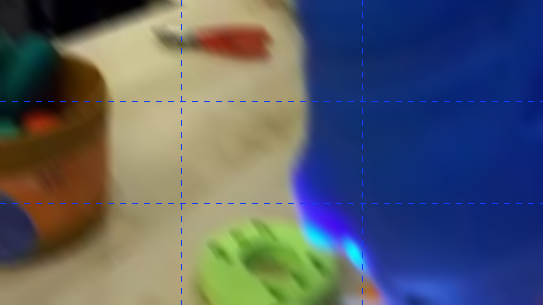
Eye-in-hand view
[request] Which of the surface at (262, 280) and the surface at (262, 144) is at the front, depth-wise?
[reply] surface at (262, 280)
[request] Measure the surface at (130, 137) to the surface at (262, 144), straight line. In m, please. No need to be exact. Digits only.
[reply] 0.12
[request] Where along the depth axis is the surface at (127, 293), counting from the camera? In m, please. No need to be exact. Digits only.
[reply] 0.41
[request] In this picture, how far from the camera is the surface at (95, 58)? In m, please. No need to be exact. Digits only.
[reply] 0.74
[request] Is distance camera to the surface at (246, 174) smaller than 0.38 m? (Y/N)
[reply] N
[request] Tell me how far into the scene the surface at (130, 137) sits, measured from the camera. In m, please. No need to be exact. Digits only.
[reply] 0.59
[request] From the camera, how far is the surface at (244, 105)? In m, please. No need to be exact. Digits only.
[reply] 0.65
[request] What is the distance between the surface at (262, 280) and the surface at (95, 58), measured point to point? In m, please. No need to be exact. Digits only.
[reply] 0.43
